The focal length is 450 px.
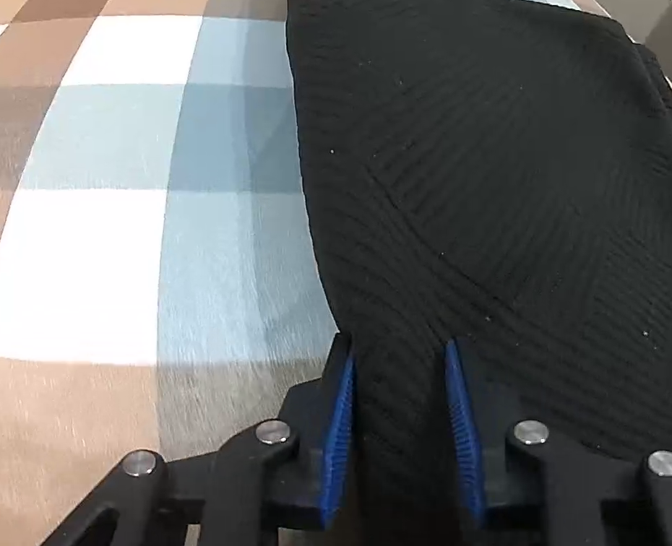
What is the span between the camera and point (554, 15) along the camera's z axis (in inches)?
10.58

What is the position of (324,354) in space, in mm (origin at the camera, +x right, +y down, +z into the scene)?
(-4, 27, 147)

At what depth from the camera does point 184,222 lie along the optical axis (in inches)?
6.30

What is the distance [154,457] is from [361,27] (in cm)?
19.3

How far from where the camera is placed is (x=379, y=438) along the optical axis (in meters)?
0.115

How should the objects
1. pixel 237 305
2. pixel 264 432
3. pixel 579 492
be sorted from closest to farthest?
pixel 579 492 → pixel 264 432 → pixel 237 305

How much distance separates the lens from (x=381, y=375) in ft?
0.401

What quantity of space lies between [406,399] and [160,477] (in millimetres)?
71

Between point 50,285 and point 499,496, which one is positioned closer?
point 499,496

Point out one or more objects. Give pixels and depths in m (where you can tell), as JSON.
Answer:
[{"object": "black ribbed knit garment", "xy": [487, 155]}, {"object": "checked tablecloth", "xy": [53, 126], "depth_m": 0.167}]

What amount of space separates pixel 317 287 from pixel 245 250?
30 mm

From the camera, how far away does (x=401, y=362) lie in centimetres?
12.5

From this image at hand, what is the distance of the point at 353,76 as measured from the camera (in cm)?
17.2

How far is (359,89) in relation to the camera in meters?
0.169

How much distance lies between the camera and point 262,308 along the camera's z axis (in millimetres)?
150

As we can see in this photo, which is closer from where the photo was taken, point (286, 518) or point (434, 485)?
point (286, 518)

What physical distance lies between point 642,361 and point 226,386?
15.6 cm

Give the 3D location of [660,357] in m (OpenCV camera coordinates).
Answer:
(0.134, 0.039, 0.149)
